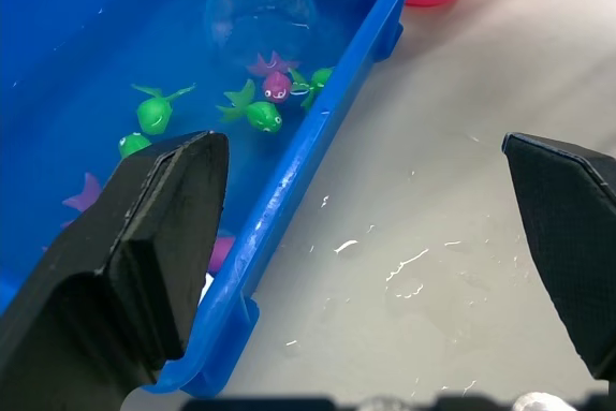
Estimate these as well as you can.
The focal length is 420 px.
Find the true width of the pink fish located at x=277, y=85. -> 17 mm.
